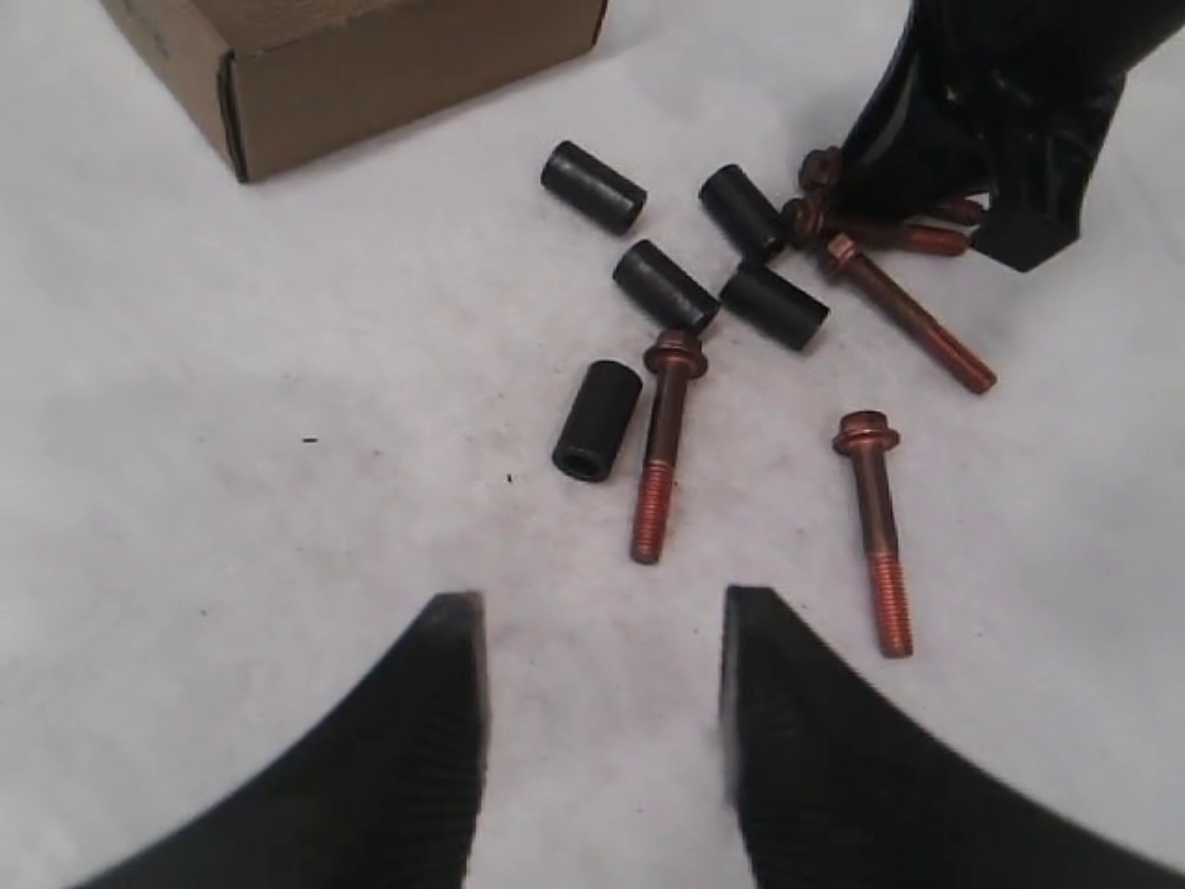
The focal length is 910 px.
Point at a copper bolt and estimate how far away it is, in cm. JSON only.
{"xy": [676, 360], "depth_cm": 27.9}
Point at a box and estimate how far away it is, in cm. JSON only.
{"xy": [286, 82], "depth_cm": 26.9}
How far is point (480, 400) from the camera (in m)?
0.272
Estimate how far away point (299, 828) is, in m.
0.068
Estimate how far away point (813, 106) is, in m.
0.367
